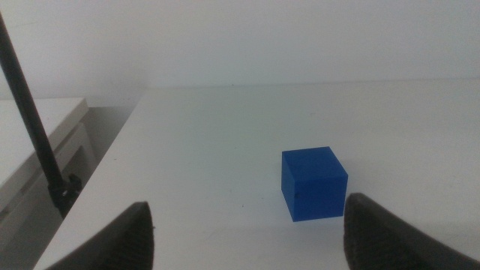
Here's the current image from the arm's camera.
In the left-right direction, the dark pole near [10, 64] is displaced from the claw by 10.6 inches to the left.
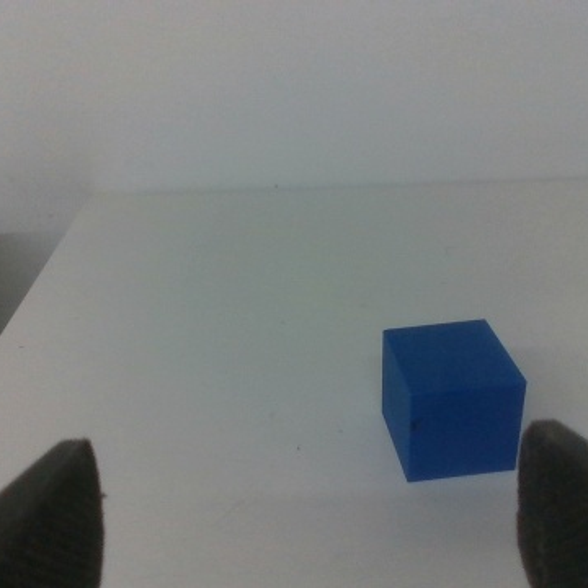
In the left-right direction, the blue cube near [451, 378] is displaced from the claw by 2.5 inches to the right.
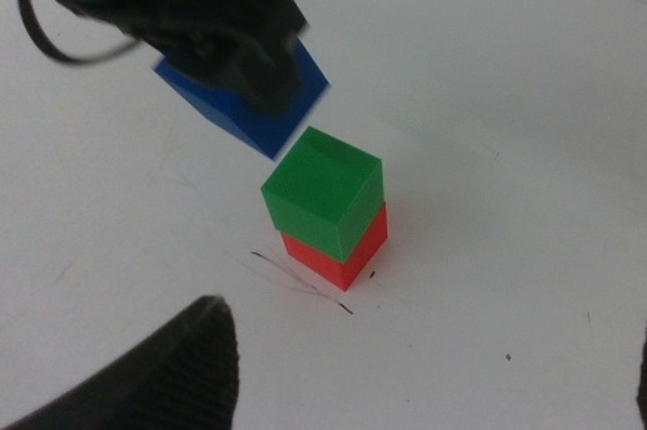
In the left-right direction, the green cube near [322, 190] is displaced from the claw by 2.1 inches to the left.
